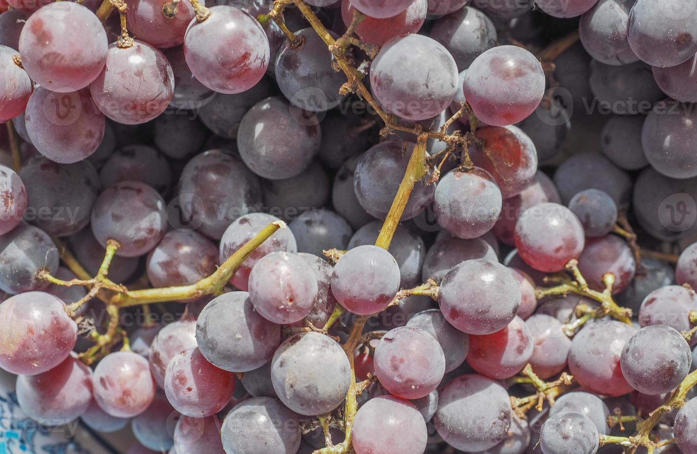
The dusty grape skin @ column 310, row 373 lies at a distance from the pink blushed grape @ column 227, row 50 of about 0.071 m.
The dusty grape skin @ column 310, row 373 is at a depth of 0.177 m.
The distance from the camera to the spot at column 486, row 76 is 0.186 m.
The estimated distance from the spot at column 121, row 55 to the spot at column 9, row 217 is 0.048 m.
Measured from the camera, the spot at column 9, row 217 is 0.200 m away.
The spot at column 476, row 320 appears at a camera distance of 0.186 m.
